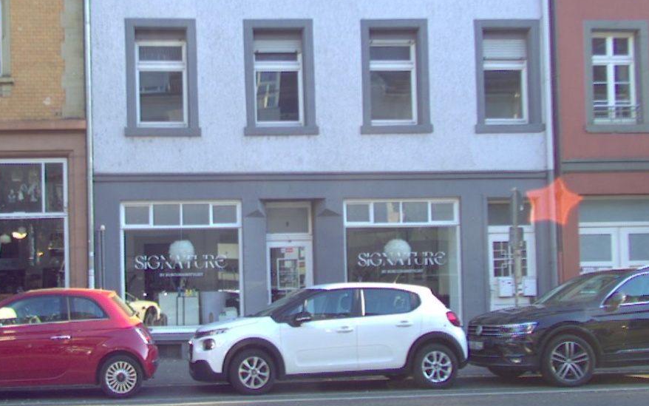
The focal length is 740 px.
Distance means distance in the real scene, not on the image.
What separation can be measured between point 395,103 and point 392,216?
3.35 meters

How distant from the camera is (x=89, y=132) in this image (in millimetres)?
13599

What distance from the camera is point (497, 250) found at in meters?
16.0

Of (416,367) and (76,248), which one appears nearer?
(416,367)

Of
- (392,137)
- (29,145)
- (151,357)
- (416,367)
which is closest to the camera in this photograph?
(151,357)

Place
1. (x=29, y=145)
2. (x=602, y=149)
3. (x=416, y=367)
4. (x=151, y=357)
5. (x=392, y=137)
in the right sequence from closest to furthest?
1. (x=151, y=357)
2. (x=416, y=367)
3. (x=29, y=145)
4. (x=392, y=137)
5. (x=602, y=149)

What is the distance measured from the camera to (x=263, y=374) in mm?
9780

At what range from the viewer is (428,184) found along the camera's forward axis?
15429 millimetres

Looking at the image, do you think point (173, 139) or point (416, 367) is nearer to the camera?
point (416, 367)

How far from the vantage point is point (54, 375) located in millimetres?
9171

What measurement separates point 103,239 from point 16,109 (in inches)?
115

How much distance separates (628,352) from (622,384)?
1.51 feet

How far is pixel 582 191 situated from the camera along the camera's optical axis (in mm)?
16316

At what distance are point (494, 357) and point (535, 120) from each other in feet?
21.4

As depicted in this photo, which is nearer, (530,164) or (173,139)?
(173,139)

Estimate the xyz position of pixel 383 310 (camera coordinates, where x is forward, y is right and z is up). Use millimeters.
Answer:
(11897, 882, -1650)

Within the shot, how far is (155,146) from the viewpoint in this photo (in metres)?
14.0

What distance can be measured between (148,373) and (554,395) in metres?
5.13

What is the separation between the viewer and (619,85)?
62.6 feet

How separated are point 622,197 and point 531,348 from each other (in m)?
7.25

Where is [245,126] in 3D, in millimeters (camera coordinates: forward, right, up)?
(14539, -1573, 1441)

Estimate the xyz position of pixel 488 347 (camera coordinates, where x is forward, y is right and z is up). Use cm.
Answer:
(1109, 228, -202)

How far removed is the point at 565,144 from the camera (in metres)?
16.3
